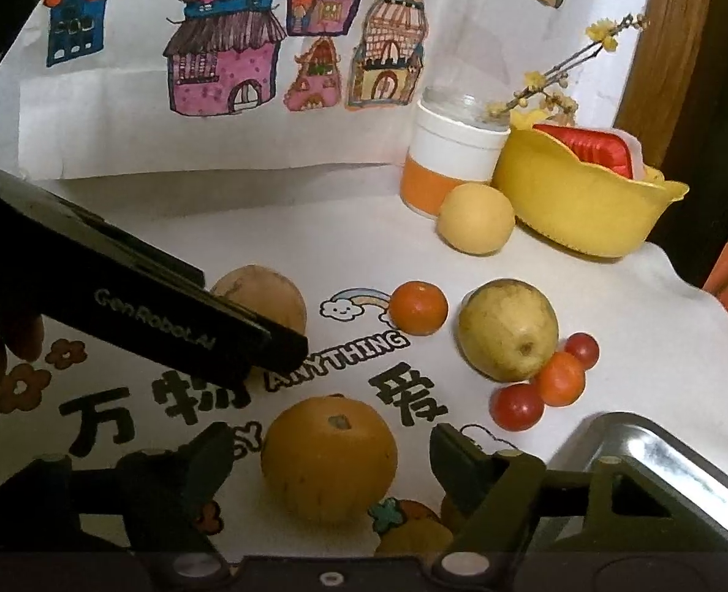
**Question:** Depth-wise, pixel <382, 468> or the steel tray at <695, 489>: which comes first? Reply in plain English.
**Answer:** Pixel <382, 468> is closest.

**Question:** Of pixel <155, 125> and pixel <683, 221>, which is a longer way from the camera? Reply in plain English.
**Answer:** Pixel <683, 221> is the farther one.

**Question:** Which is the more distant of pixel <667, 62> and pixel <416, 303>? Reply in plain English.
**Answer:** Pixel <667, 62> lies farther out.

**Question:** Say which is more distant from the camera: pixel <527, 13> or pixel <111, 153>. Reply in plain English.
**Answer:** Probably pixel <527, 13>.

